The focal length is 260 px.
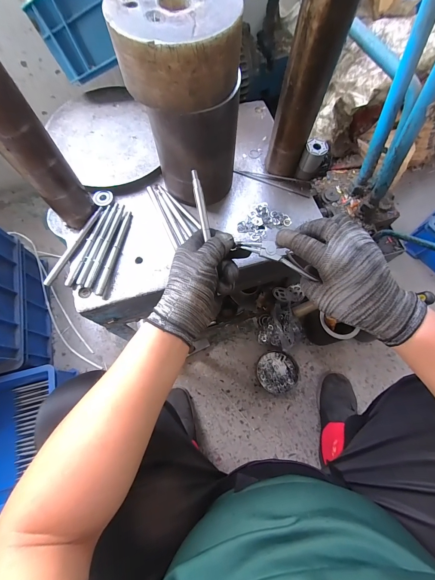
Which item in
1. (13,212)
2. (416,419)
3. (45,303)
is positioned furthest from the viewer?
(13,212)

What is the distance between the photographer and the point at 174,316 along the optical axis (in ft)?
0.989

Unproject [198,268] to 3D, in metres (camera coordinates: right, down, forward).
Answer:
(-0.022, -0.025, 0.305)

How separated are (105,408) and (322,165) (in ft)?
1.674

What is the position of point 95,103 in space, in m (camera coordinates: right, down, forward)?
(-0.258, -0.394, 0.557)

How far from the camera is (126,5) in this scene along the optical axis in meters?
0.278

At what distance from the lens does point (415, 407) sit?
39.5cm

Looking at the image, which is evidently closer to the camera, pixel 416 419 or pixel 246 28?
pixel 416 419

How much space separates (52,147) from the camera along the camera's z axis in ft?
1.197

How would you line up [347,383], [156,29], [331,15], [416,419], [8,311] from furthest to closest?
[347,383] > [8,311] > [416,419] > [331,15] > [156,29]

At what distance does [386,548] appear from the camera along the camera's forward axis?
0.270 m

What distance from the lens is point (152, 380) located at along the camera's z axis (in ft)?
0.965

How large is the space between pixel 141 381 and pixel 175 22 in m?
0.376

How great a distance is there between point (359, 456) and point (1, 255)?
94.5 cm

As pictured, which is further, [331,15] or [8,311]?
[8,311]

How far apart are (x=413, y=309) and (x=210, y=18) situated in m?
0.374

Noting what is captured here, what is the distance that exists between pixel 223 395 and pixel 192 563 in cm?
53.4

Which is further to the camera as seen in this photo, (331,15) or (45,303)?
(45,303)

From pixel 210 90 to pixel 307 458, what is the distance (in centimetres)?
87.0

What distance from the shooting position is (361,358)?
831 millimetres

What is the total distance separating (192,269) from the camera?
30.7 centimetres

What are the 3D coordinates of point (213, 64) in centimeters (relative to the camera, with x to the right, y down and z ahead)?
(-0.4, -24.3, 28.4)

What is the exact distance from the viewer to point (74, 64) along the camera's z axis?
1.669 ft
